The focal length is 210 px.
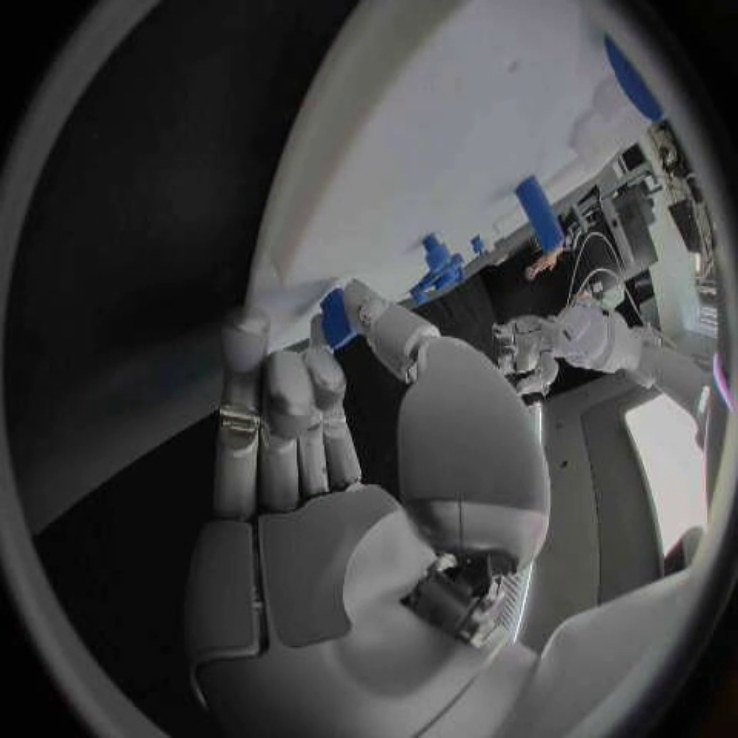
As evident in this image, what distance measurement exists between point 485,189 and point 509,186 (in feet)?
0.091

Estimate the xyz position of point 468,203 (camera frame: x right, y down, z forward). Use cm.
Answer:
(5.1, -6.5, 8.2)

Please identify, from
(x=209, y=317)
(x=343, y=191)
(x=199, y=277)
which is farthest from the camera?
(x=209, y=317)

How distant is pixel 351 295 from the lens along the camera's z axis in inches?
4.59

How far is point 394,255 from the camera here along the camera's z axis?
98mm

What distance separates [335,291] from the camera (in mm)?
124

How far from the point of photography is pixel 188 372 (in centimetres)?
11.2

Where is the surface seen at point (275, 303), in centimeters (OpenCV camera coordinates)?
(-4.6, -2.7, 10.1)

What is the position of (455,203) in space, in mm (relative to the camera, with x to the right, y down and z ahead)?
(41, -59, 76)

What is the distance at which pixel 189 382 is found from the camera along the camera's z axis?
0.404 ft

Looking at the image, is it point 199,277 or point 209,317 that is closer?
point 199,277

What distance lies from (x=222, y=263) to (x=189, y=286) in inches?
0.60

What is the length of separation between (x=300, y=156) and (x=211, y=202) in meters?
0.029

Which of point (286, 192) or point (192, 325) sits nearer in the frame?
point (286, 192)

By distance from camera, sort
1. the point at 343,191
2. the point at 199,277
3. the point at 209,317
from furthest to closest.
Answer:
the point at 209,317 → the point at 199,277 → the point at 343,191

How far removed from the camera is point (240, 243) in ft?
0.209

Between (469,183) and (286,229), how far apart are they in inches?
2.71

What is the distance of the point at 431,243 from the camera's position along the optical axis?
97 millimetres

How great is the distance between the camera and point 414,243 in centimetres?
9.8

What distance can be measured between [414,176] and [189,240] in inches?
2.71

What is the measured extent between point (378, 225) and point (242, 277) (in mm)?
62

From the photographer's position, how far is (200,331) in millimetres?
89
